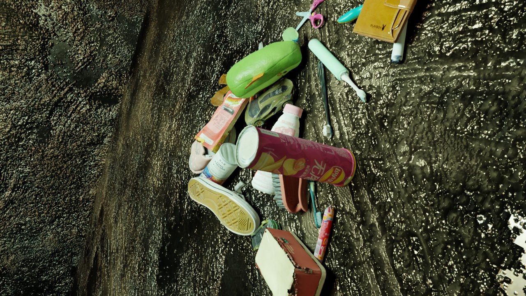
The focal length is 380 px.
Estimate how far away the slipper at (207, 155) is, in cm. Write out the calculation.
Edge pixels: (189, 168), (235, 128)
True span across the line of sight ≈ 18.7 cm
Span in the image = √((235 - 189)² + (168 - 128)²) = 61 px
Distance from the camera = focal length × true span / span in the image = 380 × 18.7 / 61 = 116.5 cm
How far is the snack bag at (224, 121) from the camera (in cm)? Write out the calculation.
Edge pixels: (237, 97), (205, 147)
True span across the line of sight ≈ 16.8 cm
Span in the image = √((237 - 205)² + (147 - 97)²) = 59 px
Distance from the camera = focal length × true span / span in the image = 380 × 16.8 / 59 = 108.2 cm
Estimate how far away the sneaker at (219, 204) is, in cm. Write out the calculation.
Edge pixels: (192, 178), (255, 231)
True span across the line of sight ≈ 20.8 cm
Span in the image = √((255 - 192)² + (231 - 178)²) = 82 px
Distance from the camera = focal length × true span / span in the image = 380 × 20.8 / 82 = 96.4 cm
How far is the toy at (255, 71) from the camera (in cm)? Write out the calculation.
Edge pixels: (211, 103), (298, 44)
True span across the line of sight ≈ 24.7 cm
Span in the image = √((298 - 211)² + (103 - 44)²) = 105 px
Distance from the camera = focal length × true span / span in the image = 380 × 24.7 / 105 = 89.4 cm
